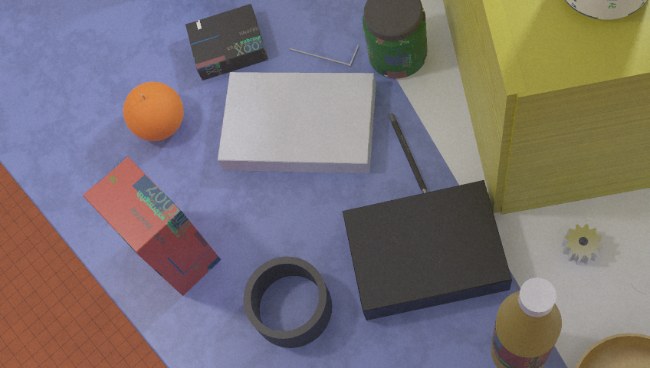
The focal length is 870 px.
- What distance is the box near (426, 250) from the camera at? Round it.
- 96 cm
- Determine whether the bottle near (526, 326) or the spot at pixel (169, 294) is closer to the camera.
- the bottle near (526, 326)
- I want to know how far the pen near (408, 153) is from the camera. Round it.
- 104 cm
